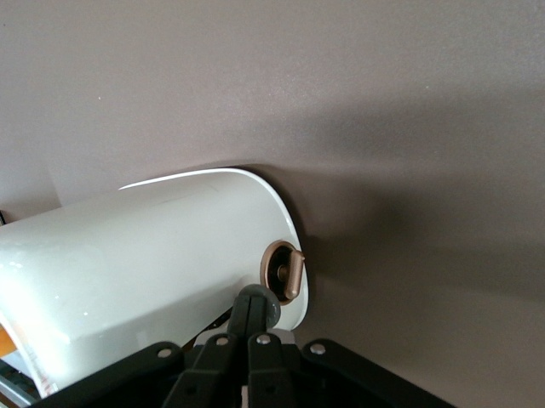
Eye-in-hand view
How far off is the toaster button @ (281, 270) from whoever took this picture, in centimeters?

20.1 centimeters.

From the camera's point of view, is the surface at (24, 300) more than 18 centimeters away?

Nope.

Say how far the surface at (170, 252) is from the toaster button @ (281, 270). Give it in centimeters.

7.3 centimeters.

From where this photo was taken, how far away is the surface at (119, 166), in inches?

13.3 inches.

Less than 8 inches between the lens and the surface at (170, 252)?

Yep.

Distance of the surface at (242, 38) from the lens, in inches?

8.5 inches.

